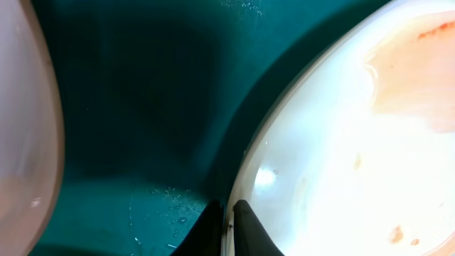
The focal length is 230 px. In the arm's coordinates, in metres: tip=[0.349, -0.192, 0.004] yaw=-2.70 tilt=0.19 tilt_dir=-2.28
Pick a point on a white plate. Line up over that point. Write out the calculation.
White plate: at (341, 142)
Spot straight below the gripper: (225, 206)
Gap right in the image ≈ 0.050 m
Gap up in the image ≈ 0.025 m
Image right, in the arm's axes = (cos(yaw), sin(yaw)) = (cos(-2.70), sin(-2.70)) = (-0.904, -0.427)
Image up, in the arm's axes = (-sin(yaw), cos(yaw)) = (0.427, -0.904)
Move = gap right × image right + gap up × image up = 0.050 × (-0.904, -0.427) + 0.025 × (0.427, -0.904) = (-0.035, -0.044) m
Target = tip + move = (0.349, -0.192) + (-0.035, -0.044) = (0.314, -0.236) m
Distance to move = √((-0.035)² + (-0.044)²) = 0.056 m
Lined up to begin with (within 0.02 m)? 0.056 ≥ 0.02, so no
